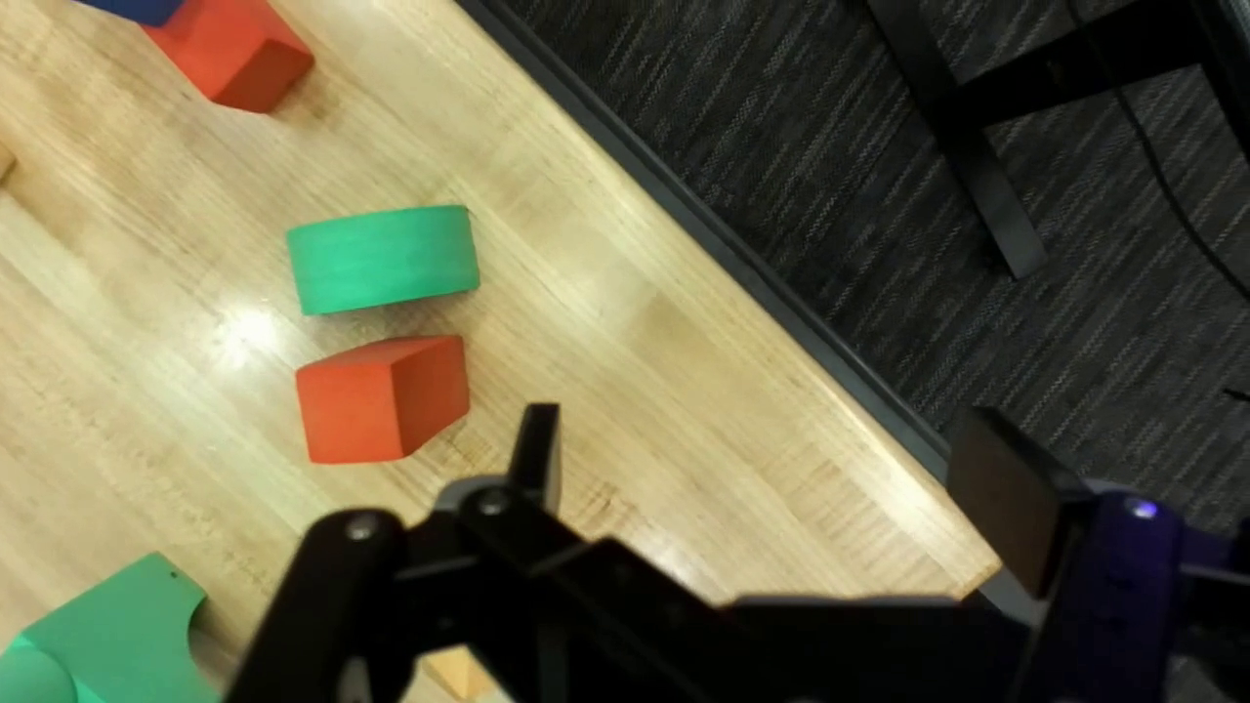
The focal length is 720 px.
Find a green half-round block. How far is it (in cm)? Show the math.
Position in the image: (384, 257)
Edge pixels: (293, 273), (471, 243)
Apparent size = sqrt((471 - 293)^2 + (273 - 243)^2) = 181 px
Physical size ≈ 7.5 cm
Distance = focal length * physical size / apparent size = 720 * 7.5 / 181 = 29.8 cm
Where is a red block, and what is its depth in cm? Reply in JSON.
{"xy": [384, 393], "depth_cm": 25.6}
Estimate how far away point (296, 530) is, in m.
0.356
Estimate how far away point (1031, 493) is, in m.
0.128
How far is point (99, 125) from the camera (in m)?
0.331
